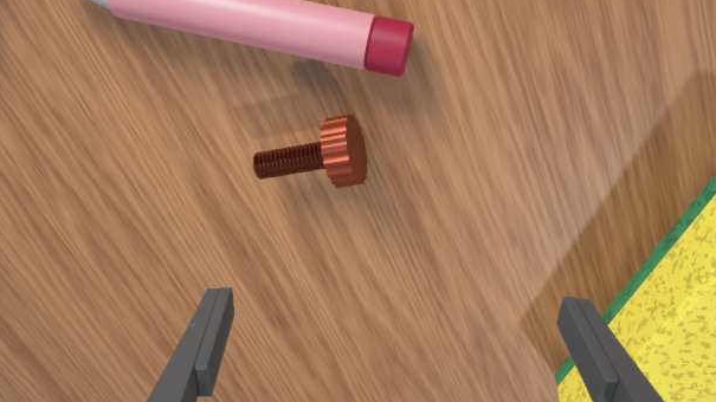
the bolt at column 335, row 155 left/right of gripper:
Left
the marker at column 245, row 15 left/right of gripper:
Left
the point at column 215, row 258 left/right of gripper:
Left
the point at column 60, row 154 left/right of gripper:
Left
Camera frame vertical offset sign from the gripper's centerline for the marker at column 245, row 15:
Up
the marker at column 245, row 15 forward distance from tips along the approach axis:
8.7 cm
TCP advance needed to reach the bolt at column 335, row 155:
7.8 cm
